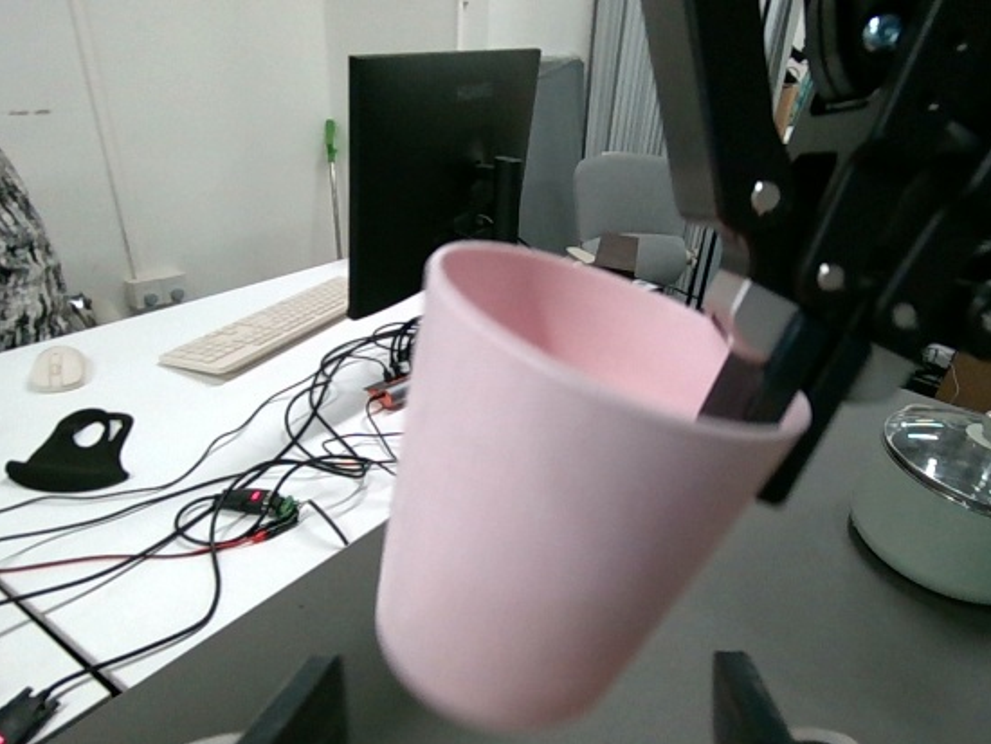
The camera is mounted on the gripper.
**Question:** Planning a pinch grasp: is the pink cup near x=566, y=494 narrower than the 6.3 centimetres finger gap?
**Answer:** No.

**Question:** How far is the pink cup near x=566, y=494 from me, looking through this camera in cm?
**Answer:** Around 15 centimetres.

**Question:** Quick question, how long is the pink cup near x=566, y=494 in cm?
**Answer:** Around 13 centimetres.

